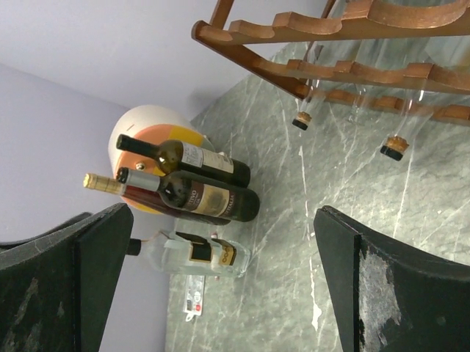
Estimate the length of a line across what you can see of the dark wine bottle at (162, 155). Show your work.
True size ≈ 29.1 cm
Edges: (116, 147), (249, 170)
Size in the image = √((249 − 116)² + (170 − 147)²) = 135 px
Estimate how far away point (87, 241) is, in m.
0.109
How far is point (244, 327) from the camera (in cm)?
62.3
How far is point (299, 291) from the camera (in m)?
0.543
